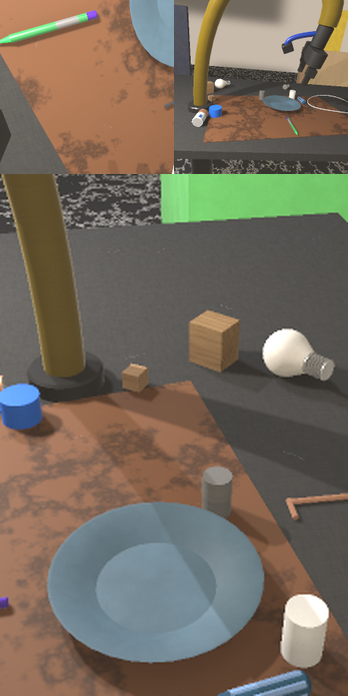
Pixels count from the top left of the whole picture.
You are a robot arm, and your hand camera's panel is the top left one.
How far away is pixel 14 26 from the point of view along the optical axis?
0.782 feet

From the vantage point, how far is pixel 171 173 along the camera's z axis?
386mm

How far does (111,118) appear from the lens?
12.20 inches

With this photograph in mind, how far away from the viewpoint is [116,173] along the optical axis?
0.356m

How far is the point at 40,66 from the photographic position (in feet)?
0.858

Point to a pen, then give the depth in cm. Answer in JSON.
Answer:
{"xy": [49, 27], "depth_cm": 23.7}
